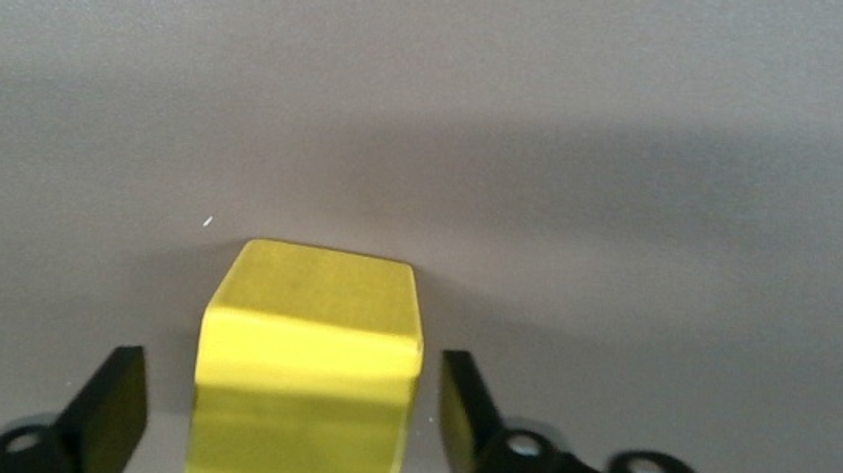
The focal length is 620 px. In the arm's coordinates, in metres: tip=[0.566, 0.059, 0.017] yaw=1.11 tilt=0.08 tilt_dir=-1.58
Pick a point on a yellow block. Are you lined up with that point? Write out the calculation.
Yellow block: at (305, 396)
Spot straight below the gripper: (298, 375)
Error right in the picture ≈ 0.005 m
Error up in the picture ≈ 0.010 m, after correcting for the viewing angle (in raw pixels, the point is below the landing spot)
Picture right, in the arm's axes = (cos(yaw), sin(yaw)) = (cos(1.11), sin(1.11)) = (0.445, 0.896)
Picture up, in the arm's axes = (-sin(yaw), cos(yaw)) = (-0.896, 0.445)
Move = error right × picture right + error up × picture up = 0.005 × (0.445, 0.896) + 0.010 × (-0.896, 0.445) = (-0.007, 0.009) m
Target = tip + move = (0.566, 0.059) + (-0.007, 0.009) = (0.559, 0.068) m
Length of the move = √((-0.007)² + 0.009²) = 0.011 m
Lined up (within 0.02 m)? 0.011 < 0.02, so yes
